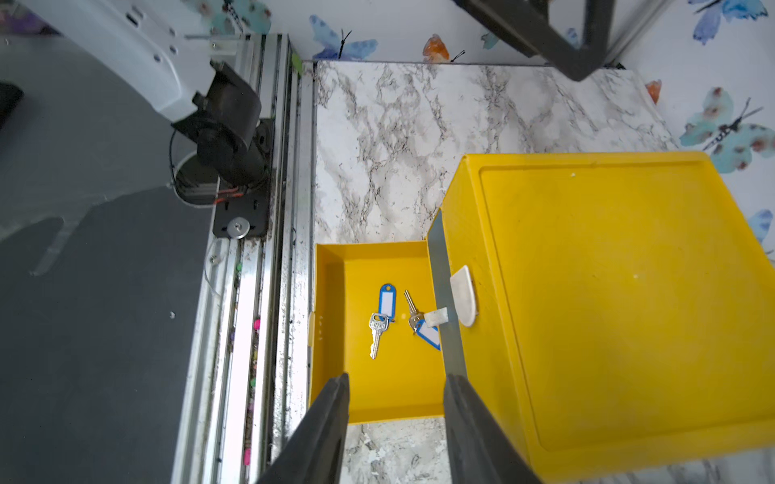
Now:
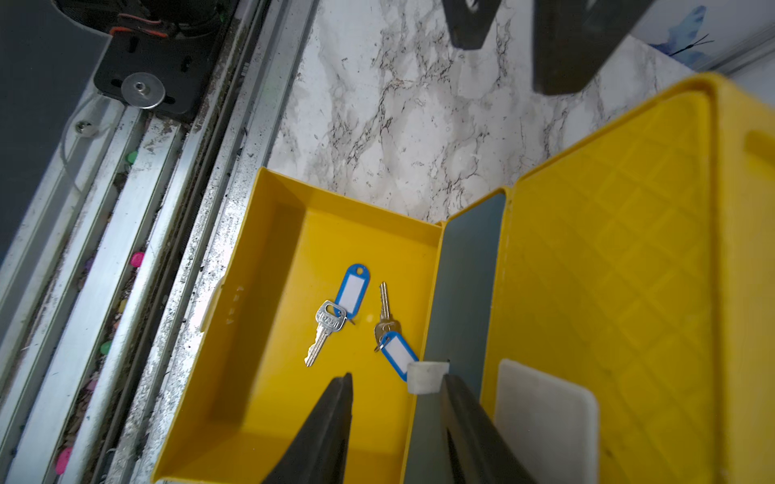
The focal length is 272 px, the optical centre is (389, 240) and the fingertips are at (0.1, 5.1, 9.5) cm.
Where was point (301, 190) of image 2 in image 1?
[339, 250]
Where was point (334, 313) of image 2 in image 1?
[380, 319]
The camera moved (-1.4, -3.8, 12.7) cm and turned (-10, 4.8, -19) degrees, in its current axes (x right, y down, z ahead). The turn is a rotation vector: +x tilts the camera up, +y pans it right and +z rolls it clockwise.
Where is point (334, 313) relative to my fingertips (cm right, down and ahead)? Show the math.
Match in image 1: (380, 319)
Lens distortion: small
Without the rotation = (380, 319) rotated by (10, -4.8, 19) degrees = (341, 260)
Disparity in y = 260 - 313 = -53 px
Pixels from centre = 260 - 240 = 20 px
Depth = (focal length * move down - pixels from centre * move ahead) / disparity = (272 * (-3.8) - 20 * 12.7) / (-53) = (-1033.6 - 254) / (-53) = -1287.6 / (-53) = 24.3 cm
Right of the camera ~ -4.9 cm
Down from the camera ~ 6.1 cm
From the fingertips = (right, down, depth) - fingertips = (-4.9, 6.1, 24.3) - (0.1, 5.1, 9.5) = (-5.0, 1.0, 14.8) cm
Between the fingers? no
